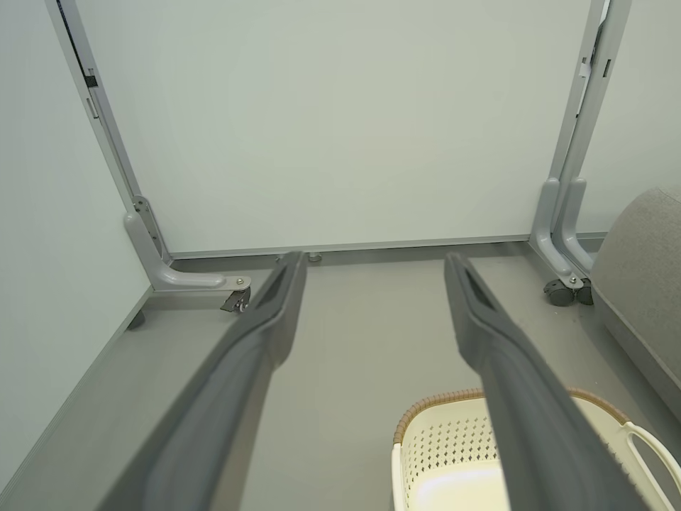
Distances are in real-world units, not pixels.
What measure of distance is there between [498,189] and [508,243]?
23.4cm

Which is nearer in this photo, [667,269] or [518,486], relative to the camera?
[518,486]

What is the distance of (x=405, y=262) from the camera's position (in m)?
0.94

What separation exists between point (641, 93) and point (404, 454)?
34.04 inches

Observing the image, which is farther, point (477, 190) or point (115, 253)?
point (477, 190)

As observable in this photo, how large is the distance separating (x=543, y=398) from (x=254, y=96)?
0.74m

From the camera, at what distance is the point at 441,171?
777 mm

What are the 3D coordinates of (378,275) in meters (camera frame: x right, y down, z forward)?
(0.100, 0.052, 0.897)

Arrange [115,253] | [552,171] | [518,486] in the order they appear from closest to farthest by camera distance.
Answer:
1. [518,486]
2. [115,253]
3. [552,171]

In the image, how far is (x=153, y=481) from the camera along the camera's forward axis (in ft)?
0.17

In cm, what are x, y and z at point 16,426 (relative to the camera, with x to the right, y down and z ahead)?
(-43.1, 22.8, 46.8)

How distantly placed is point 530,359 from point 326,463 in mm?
560

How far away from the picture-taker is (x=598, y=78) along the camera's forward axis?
0.66m

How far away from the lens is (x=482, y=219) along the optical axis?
85.0 centimetres

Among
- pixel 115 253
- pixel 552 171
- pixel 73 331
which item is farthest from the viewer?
pixel 552 171

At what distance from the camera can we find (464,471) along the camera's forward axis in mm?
488

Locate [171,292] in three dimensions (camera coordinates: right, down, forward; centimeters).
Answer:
(-37.1, 8.0, 78.7)

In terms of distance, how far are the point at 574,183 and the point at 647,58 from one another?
0.29 metres

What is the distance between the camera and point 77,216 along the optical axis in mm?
580

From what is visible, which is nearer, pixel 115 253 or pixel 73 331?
pixel 73 331

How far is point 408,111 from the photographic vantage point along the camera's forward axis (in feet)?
2.31

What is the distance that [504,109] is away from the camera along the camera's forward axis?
27.60 inches

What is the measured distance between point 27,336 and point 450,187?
807 mm
